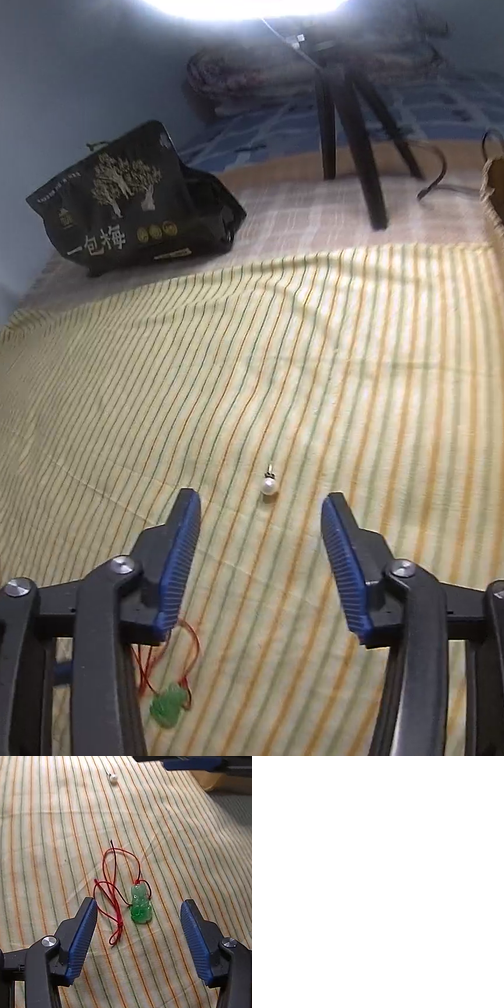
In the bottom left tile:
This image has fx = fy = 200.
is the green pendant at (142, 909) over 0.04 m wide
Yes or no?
No
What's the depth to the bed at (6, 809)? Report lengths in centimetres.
Approx. 15.4 cm
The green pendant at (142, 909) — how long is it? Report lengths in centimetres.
Approx. 3.3 cm
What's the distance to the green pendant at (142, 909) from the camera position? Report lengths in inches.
Approx. 6.0 in
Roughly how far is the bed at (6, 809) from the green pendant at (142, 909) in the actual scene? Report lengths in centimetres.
Approx. 14.9 cm
